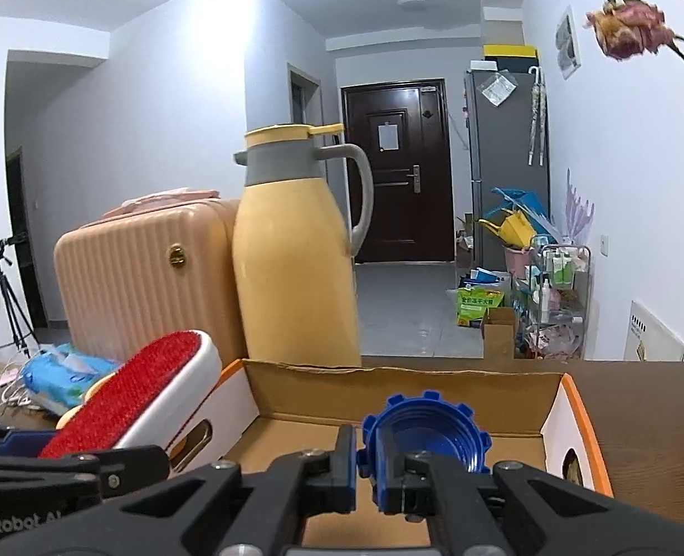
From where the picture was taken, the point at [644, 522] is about 5 cm away.
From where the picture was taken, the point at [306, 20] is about 362 cm away.
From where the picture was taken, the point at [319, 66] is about 403 cm away.
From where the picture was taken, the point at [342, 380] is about 40 cm away.
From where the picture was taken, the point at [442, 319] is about 299 cm away.
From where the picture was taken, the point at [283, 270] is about 45 cm away.
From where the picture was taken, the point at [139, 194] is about 299 cm away.
